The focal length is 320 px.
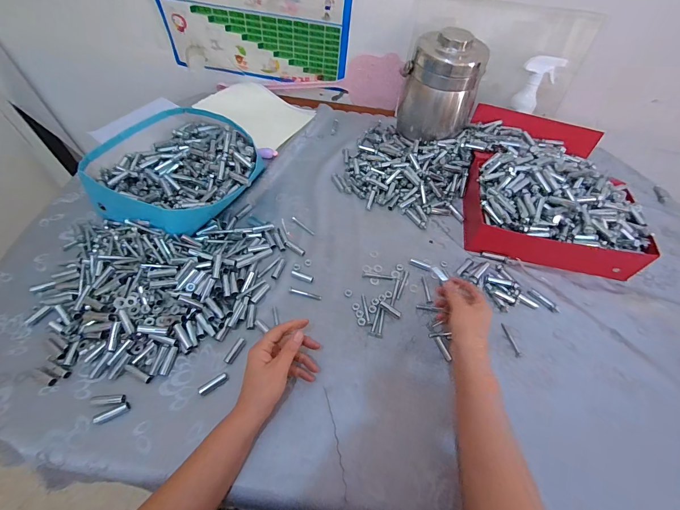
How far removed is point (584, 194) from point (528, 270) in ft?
0.54

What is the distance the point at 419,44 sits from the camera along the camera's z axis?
644mm

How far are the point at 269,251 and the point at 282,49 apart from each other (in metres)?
0.57

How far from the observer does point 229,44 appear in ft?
2.66

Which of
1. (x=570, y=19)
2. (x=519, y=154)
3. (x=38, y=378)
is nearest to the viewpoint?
(x=38, y=378)

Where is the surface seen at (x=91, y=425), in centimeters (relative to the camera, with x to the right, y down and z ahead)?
(-31.6, 21.7, 40.5)

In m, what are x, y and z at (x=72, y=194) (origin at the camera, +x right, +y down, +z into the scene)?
(-0.546, -0.124, 0.650)

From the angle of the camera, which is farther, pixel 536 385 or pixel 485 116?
pixel 485 116

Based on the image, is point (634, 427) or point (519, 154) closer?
point (634, 427)

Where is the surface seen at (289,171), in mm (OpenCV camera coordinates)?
(-111, -184, 705)

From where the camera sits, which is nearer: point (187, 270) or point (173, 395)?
point (173, 395)

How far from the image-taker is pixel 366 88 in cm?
86.4

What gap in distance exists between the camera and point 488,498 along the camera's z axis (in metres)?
0.34

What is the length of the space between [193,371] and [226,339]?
60mm

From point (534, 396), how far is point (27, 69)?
1.56 m

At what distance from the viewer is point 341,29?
30.03 inches

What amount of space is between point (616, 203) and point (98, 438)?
88.0 cm

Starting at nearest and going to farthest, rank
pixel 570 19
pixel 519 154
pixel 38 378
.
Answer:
pixel 38 378
pixel 519 154
pixel 570 19

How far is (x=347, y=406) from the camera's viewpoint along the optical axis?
438 millimetres

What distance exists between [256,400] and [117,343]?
23.3 cm

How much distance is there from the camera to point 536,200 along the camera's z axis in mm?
556

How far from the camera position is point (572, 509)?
0.39m

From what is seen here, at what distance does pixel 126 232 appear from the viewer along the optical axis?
51.0cm
